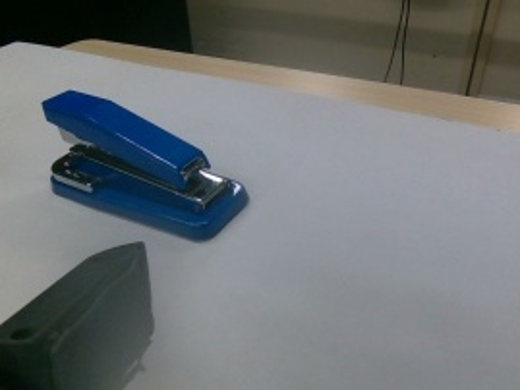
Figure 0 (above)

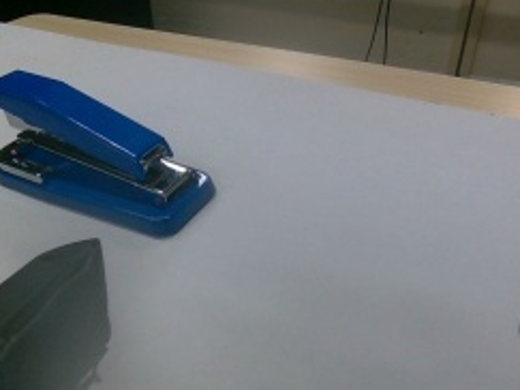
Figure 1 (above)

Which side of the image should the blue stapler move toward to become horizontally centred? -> right
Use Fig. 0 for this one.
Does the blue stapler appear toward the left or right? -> left
